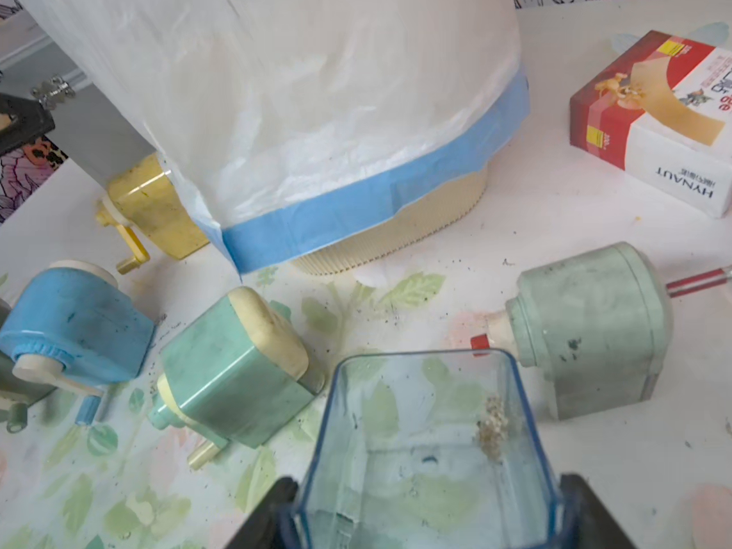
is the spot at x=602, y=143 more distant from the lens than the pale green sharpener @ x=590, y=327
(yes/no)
yes
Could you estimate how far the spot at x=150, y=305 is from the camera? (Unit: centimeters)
43.3 cm
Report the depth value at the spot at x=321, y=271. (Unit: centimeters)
36.8 cm
